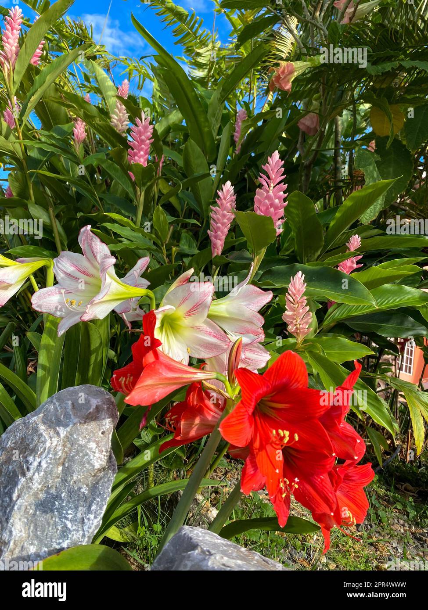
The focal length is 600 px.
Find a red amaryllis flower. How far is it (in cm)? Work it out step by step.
Pixel: (283, 436)
Edge pixels: (266, 371), (312, 510)
Apparent size = √((312 − 266)² + (510 − 371)²) = 146 px
True size ≈ 17.7 cm
Depth = focal length × true size / apparent size = 600 × 17.7 / 146 = 72.7 cm
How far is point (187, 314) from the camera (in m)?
0.79
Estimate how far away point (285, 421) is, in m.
0.74
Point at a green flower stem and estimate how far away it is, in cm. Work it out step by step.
Pixel: (194, 482)
Edge pixels: (160, 551), (232, 401)
Apparent size = √((232 − 160)² + (551 − 401)²) = 166 px
True size ≈ 22.3 cm
Depth = focal length × true size / apparent size = 600 × 22.3 / 166 = 80.6 cm
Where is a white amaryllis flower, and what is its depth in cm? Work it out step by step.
Pixel: (90, 285)
Edge pixels: (32, 303), (146, 267)
Apparent size = √((146 − 32)² + (303 − 267)²) = 120 px
True size ≈ 16.6 cm
Depth = focal length × true size / apparent size = 600 × 16.6 / 120 = 83.0 cm
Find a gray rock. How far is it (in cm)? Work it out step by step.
Pixel: (209, 554)
Edge pixels: (162, 549), (288, 568)
Apparent size = √((288 − 162)² + (568 − 549)²) = 127 px
True size ≈ 16.0 cm
Depth = focal length × true size / apparent size = 600 × 16.0 / 127 = 75.6 cm
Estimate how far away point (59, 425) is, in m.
0.83
